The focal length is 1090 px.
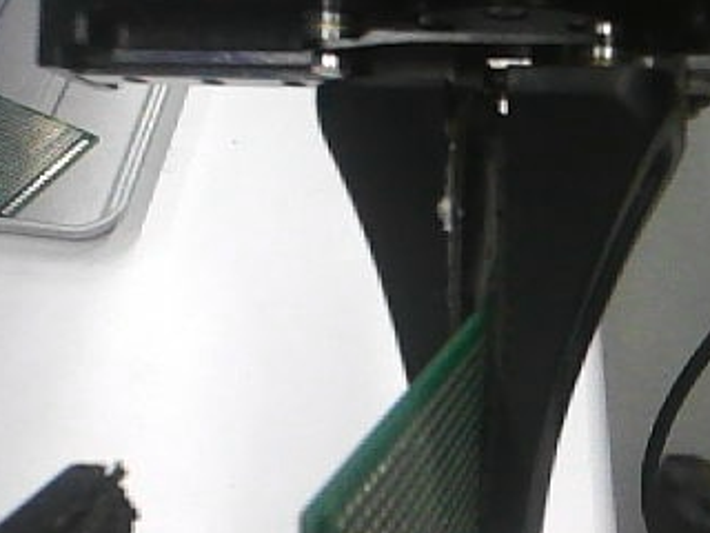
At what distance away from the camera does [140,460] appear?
352 millimetres

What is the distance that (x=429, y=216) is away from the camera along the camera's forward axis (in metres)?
0.158

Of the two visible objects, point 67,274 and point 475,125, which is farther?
point 67,274

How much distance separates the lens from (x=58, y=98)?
47.1 centimetres

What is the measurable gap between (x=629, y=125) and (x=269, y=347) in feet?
0.837

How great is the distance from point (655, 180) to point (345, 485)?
7.1 centimetres

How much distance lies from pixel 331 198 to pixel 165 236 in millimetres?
67

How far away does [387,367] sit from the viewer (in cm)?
38.0

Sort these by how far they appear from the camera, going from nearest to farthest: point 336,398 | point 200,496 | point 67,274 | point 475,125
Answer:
point 475,125 → point 200,496 → point 336,398 → point 67,274

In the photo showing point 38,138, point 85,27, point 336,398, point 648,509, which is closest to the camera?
point 648,509

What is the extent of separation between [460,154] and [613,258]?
1.03 inches

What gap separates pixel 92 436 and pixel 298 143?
6.29 inches

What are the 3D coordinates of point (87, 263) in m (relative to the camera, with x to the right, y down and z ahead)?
(-0.100, -0.001, 0.410)

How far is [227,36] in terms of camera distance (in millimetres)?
180

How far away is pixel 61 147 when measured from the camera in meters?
0.450

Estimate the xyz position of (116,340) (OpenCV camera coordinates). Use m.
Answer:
(-0.084, 0.026, 0.386)

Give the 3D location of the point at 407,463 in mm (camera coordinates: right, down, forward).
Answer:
(6, 22, 119)

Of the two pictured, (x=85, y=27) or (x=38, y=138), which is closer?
(x=85, y=27)

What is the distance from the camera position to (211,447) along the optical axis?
35.7 cm

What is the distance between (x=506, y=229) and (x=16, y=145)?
1.118 ft

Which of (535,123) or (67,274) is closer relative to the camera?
(535,123)

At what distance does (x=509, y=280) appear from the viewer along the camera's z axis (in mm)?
152

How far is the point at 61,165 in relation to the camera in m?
0.443
